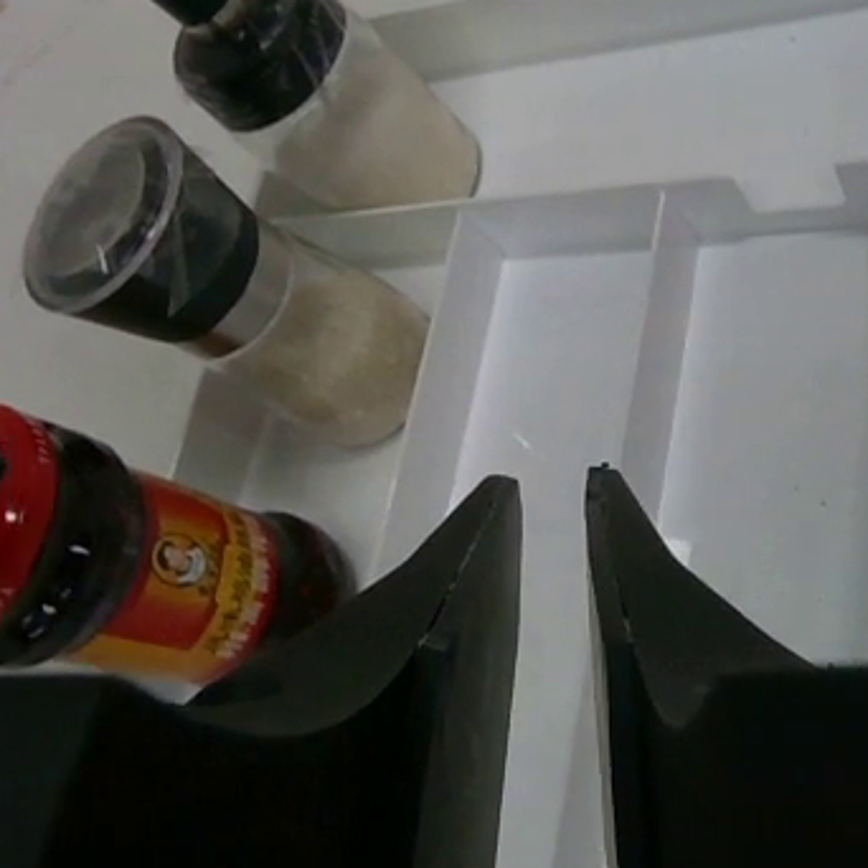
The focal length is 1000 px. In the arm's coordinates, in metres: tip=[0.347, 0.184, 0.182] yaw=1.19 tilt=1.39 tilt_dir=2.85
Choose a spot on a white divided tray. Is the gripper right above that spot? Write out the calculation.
White divided tray: pixel (709, 343)
Going straight down, the gripper lands at: (834, 681)
Error right in the picture ≈ -0.025 m
Error up in the picture ≈ 0.109 m
Picture right, in the arm's axes = (cos(yaw), sin(yaw)) = (cos(1.19), sin(1.19)) = (0.372, 0.928)
Picture up, in the arm's axes = (-sin(yaw), cos(yaw)) = (-0.928, 0.372)
Move = error right × picture right + error up × picture up = -0.025 × (0.372, 0.928) + 0.109 × (-0.928, 0.372) = (-0.110, 0.017) m
Target = tip + move = (0.347, 0.184) + (-0.110, 0.017) = (0.237, 0.201) m
Length of the move = √((-0.110)² + 0.017²) = 0.111 m
Lined up (within 0.02 m)? 0.111 ≥ 0.02, so no
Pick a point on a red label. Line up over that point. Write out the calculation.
Red label: pixel (194, 618)
Going straight down, the gripper lands at: (834, 681)
Error right in the picture ≈ -0.166 m
Error up in the picture ≈ 0.022 m
Picture right, in the arm's axes = (cos(yaw), sin(yaw)) = (cos(1.19), sin(1.19)) = (0.372, 0.928)
Picture up, in the arm's axes = (-sin(yaw), cos(yaw)) = (-0.928, 0.372)
Move = error right × picture right + error up × picture up = -0.166 × (0.372, 0.928) + 0.022 × (-0.928, 0.372) = (-0.082, -0.146) m
Target = tip + move = (0.347, 0.184) + (-0.082, -0.146) = (0.265, 0.038) m
Length of the move = √((-0.082)² + (-0.146)²) = 0.167 m
Lined up to begin with (within 0.02 m)? 0.167 ≥ 0.02, so no
